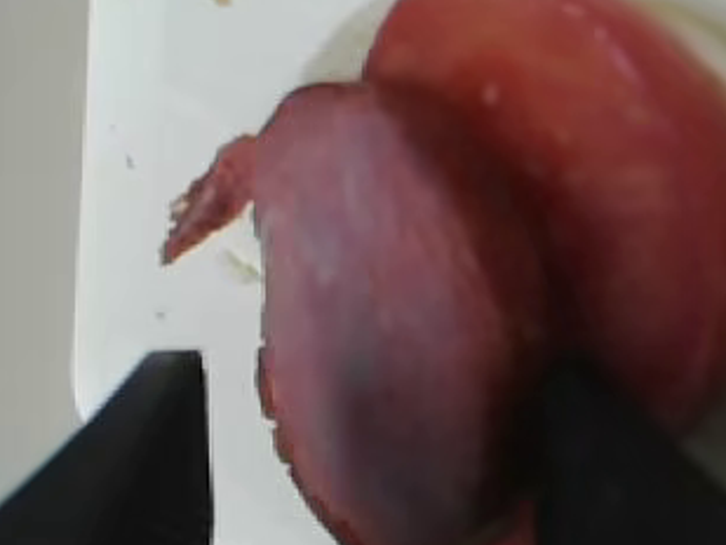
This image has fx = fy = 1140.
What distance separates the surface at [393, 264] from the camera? 118 mm.
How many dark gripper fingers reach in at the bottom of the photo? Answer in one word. Two
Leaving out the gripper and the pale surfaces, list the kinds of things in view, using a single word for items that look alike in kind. Food
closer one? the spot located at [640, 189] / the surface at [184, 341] The spot located at [640, 189].
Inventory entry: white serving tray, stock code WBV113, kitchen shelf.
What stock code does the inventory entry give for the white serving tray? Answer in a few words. Stock code WBV113
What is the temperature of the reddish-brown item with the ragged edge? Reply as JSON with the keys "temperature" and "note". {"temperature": null, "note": "The photo can't show how warm or cold it is."}
